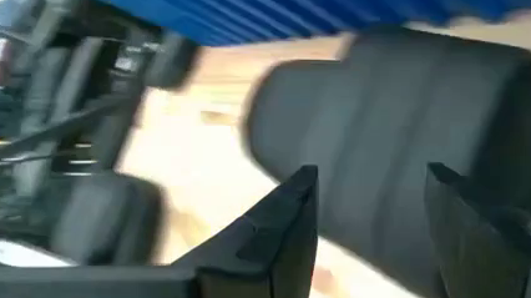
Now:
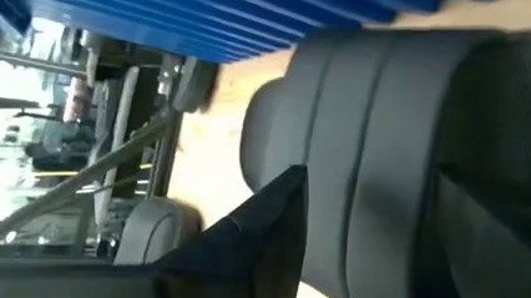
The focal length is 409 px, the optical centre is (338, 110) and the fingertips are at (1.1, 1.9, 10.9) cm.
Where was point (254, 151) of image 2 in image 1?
[266, 133]
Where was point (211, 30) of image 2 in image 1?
[216, 9]
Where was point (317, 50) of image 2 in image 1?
[370, 44]
